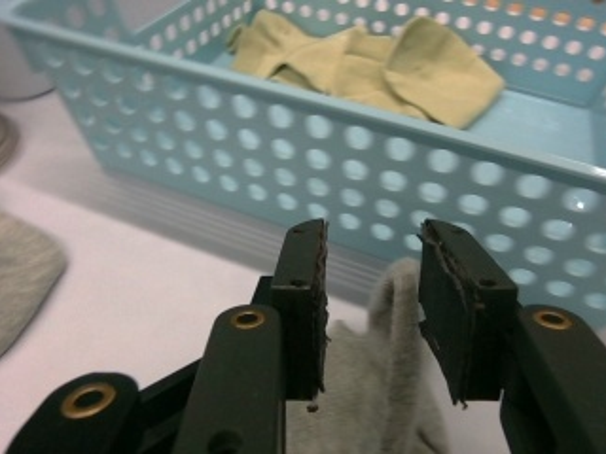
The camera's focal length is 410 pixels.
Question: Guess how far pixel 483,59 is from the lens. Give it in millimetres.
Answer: about 287 mm

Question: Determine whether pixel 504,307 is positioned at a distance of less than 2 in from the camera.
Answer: nope

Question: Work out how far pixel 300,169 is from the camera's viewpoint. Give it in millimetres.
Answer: about 168 mm

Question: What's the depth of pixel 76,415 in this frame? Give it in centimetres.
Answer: about 5.5 cm

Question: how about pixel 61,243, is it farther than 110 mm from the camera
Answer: yep

